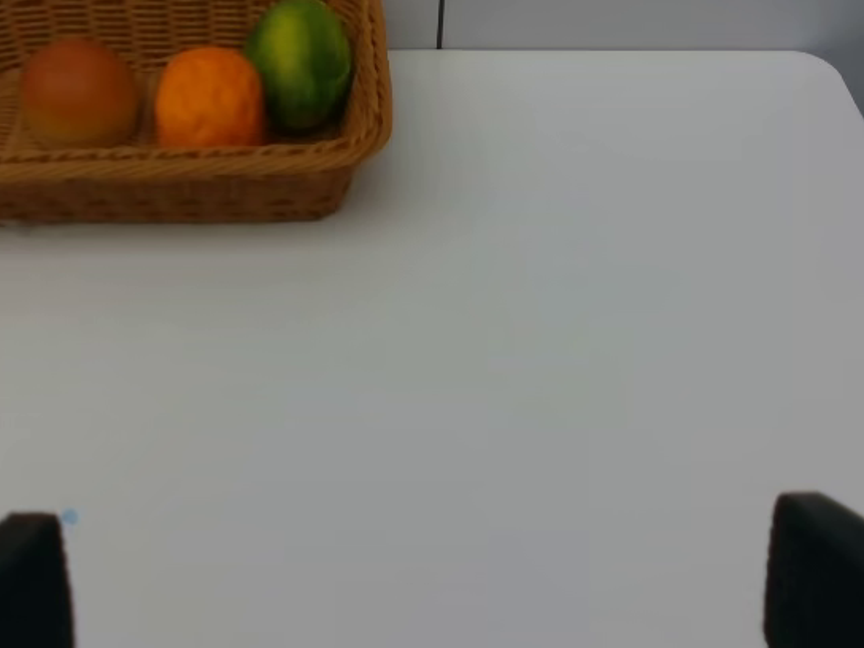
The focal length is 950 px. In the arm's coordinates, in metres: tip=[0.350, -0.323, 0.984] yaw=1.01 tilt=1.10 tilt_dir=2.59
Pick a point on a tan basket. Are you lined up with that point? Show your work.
Tan basket: pixel (134, 183)
Where the gripper would land if lowered straight down: below the image
Error right in the image ≈ -0.135 m
Error up in the image ≈ 0.315 m
Image right, in the arm's axes = (cos(yaw), sin(yaw)) = (cos(1.01), sin(1.01)) = (0.532, 0.847)
Image up, in the arm's axes = (-sin(yaw), cos(yaw)) = (-0.847, 0.532)
Move = error right × image right + error up × image up = -0.135 × (0.532, 0.847) + 0.315 × (-0.847, 0.532) = (-0.339, 0.053) m
Goal = tip + move = (0.350, -0.323) + (-0.339, 0.053) = (0.011, -0.270) m
Length of the move = √((-0.339)² + 0.053²) = 0.343 m
Lined up (within 0.02 m)? 0.343 ≥ 0.02, so no
